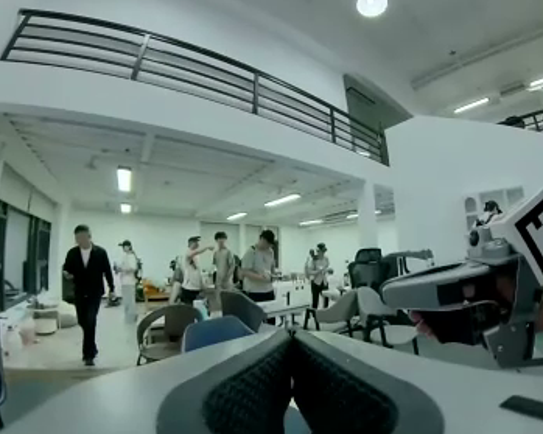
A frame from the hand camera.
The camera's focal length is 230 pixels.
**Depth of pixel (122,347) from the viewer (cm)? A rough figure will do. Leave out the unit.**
351

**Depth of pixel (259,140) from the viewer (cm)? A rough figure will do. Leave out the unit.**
324

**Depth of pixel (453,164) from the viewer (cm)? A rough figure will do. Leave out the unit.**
377

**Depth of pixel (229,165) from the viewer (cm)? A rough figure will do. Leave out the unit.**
426

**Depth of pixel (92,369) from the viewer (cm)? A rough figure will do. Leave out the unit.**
247

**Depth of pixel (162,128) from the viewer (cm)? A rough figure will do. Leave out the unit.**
257

